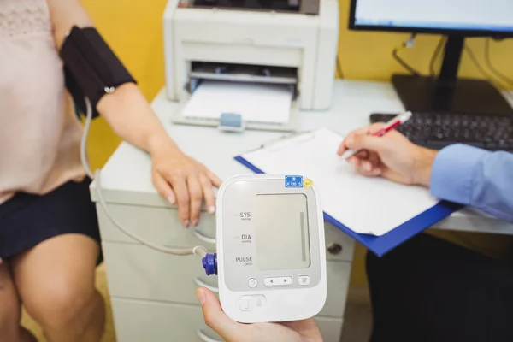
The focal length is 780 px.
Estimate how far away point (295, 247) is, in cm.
94.7
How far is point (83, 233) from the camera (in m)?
1.231
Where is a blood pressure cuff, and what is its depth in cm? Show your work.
Position in the image: (91, 67)
Edge pixels: (78, 27), (97, 115)
Apparent size = √((97 − 78)² + (115 − 27)²) = 90 px
True size ≈ 14.4 cm
Depth = focal length × true size ÷ apparent size = 780 × 14.4 ÷ 90 = 124.8 cm
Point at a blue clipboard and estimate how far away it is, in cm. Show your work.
Position in the image: (395, 232)
Edge pixels: (234, 157), (456, 210)
Apparent size = √((456 − 234)² + (210 − 157)²) = 228 px
True size ≈ 30.6 cm
Depth = focal length × true size ÷ apparent size = 780 × 30.6 ÷ 228 = 104.7 cm
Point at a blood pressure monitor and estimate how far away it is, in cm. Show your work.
Position in the image: (269, 248)
Edge pixels: (266, 174), (274, 320)
Apparent size = √((274 − 266)² + (320 − 174)²) = 146 px
True size ≈ 17.5 cm
Depth = focal length × true size ÷ apparent size = 780 × 17.5 ÷ 146 = 93.5 cm
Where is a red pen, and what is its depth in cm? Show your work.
Position in the image: (384, 130)
Edge pixels: (342, 157), (410, 112)
Apparent size = √((410 − 342)² + (157 − 112)²) = 82 px
True size ≈ 12.3 cm
Depth = focal length × true size ÷ apparent size = 780 × 12.3 ÷ 82 = 117.0 cm
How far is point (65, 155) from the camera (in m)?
1.294
